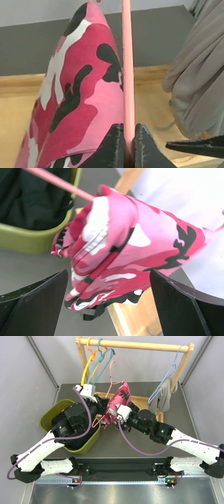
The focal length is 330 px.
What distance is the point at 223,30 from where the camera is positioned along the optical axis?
445 mm

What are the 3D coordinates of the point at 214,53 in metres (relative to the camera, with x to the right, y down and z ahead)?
(0.144, -0.042, 0.453)

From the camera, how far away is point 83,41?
31.0 cm

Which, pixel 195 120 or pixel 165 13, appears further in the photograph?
pixel 165 13

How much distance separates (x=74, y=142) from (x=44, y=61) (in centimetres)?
51.7

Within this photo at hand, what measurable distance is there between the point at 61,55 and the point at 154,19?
64.2 cm

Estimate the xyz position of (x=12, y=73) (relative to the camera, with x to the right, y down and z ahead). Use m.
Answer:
(-0.206, -0.022, 0.687)

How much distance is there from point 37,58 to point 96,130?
523 mm

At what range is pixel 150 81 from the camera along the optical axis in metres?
0.743

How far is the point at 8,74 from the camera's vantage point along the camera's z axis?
0.682m

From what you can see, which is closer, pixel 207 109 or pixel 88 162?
pixel 88 162

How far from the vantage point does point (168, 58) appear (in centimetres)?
82.9

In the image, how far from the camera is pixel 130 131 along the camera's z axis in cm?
12.7

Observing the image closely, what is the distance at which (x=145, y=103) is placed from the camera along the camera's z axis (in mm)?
713

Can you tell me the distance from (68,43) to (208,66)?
0.233 m

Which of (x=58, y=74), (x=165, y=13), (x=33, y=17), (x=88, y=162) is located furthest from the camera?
(x=165, y=13)

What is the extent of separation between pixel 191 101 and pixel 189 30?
46.1 cm

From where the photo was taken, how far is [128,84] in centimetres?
14.4

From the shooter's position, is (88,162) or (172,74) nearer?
(88,162)

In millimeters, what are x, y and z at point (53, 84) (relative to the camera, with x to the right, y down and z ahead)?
(-54, 0, 308)

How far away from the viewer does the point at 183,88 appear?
51.7cm

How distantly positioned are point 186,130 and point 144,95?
202 mm

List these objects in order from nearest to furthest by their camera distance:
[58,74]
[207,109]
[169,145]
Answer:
1. [169,145]
2. [58,74]
3. [207,109]
